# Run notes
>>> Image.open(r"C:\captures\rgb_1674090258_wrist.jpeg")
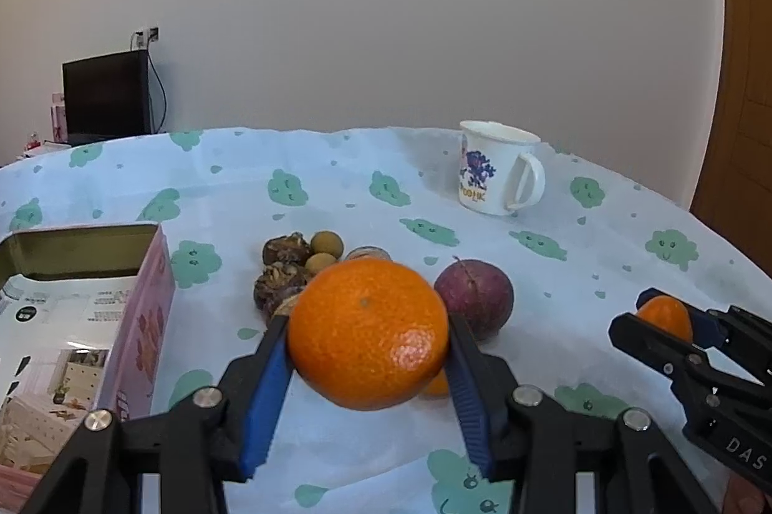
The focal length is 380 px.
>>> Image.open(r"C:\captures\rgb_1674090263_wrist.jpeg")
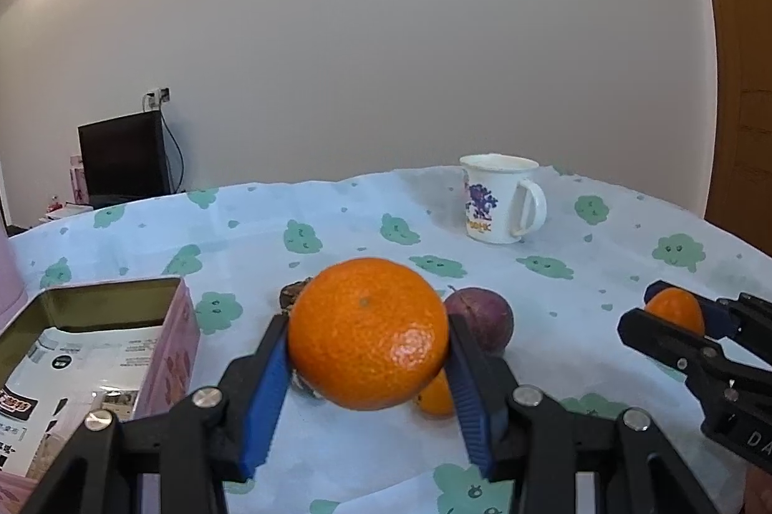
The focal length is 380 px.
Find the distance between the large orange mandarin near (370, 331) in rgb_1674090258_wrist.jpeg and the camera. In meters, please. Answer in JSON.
{"result_m": 0.095}
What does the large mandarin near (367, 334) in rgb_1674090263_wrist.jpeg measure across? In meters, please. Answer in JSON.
{"result_m": 0.045}
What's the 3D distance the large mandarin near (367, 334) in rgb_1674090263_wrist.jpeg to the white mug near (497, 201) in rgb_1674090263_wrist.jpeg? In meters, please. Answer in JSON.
{"result_m": 0.363}
